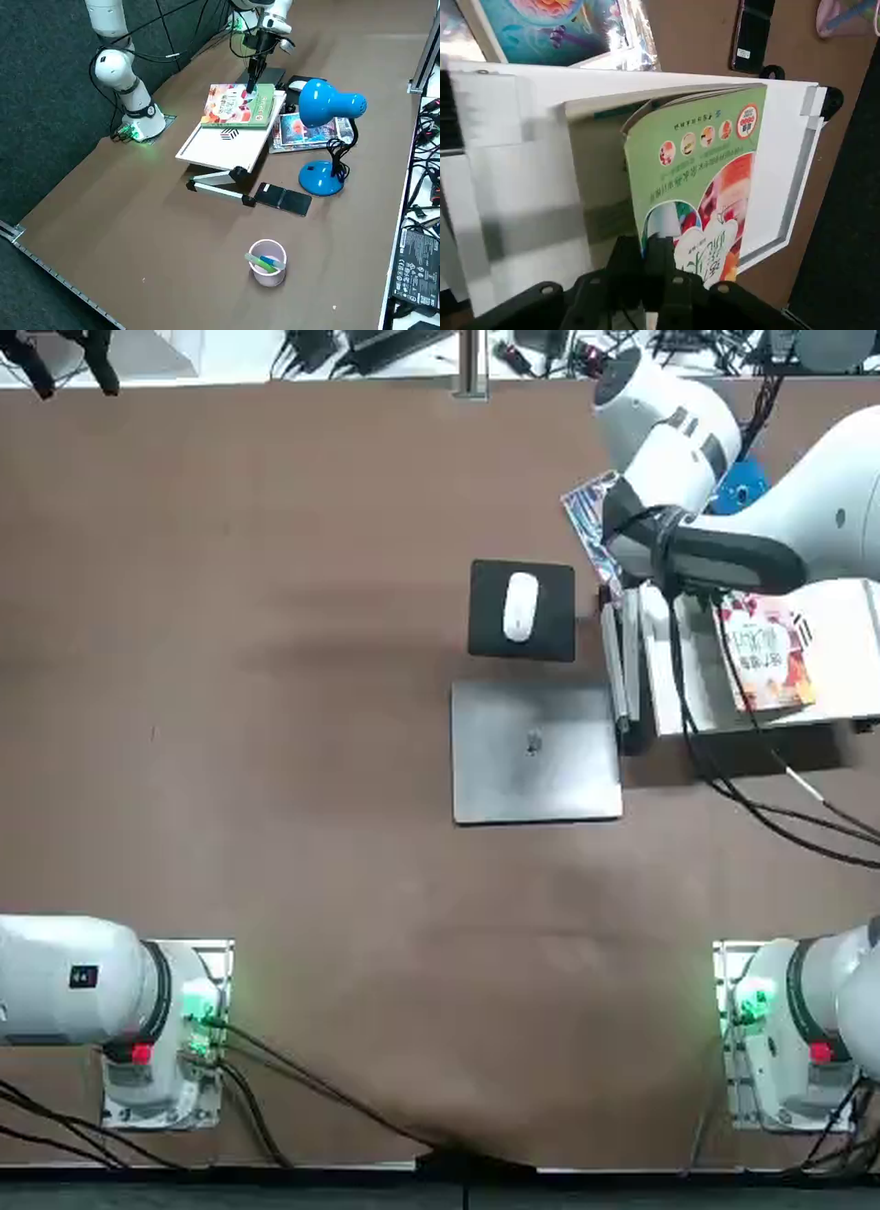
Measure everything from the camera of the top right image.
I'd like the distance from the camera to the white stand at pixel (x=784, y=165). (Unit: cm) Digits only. 37.4
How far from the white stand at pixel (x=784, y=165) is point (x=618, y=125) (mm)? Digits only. 286
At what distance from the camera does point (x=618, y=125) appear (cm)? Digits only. 17.1
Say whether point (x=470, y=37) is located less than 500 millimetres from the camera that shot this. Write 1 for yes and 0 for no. 1
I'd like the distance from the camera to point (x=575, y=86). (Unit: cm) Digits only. 15.6
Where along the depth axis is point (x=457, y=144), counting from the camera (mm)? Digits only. 133
